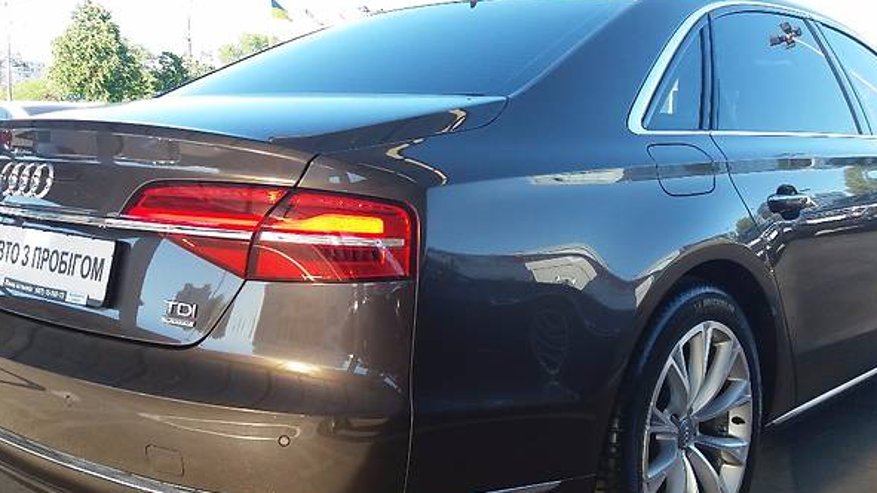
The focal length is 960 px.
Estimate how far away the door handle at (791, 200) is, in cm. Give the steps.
Edges: (782, 218), (806, 194)
Actual size ≈ 8.4 cm
Apparent size = sqrt((806 - 782)^2 + (218 - 194)^2) = 34 px
Distance = focal length * actual size / apparent size = 960 * 8.4 / 34 = 237.2 cm
